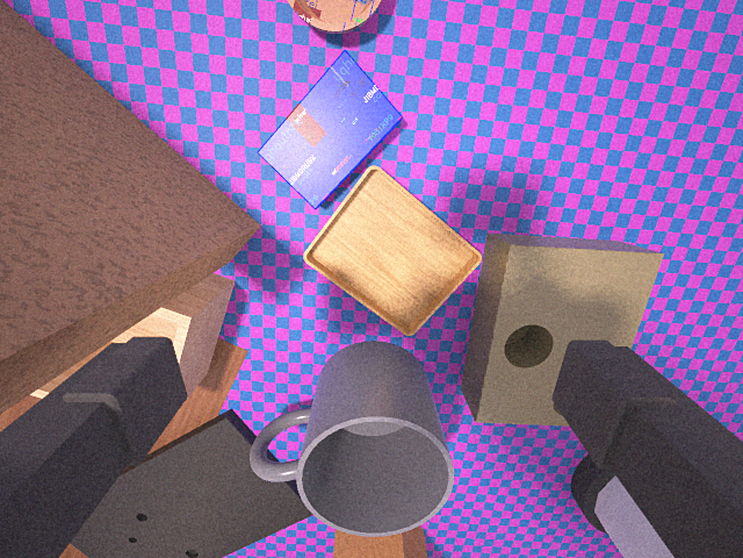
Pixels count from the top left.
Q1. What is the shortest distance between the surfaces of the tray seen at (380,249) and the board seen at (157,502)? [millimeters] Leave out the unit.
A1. 135

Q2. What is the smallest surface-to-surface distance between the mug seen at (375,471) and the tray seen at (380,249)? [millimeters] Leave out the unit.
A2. 16

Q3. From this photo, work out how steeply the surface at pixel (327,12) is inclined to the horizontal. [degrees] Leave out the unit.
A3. 0

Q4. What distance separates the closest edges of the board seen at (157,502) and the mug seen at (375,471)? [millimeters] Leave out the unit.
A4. 36

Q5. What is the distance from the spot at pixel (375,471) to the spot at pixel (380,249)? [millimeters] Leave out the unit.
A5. 153

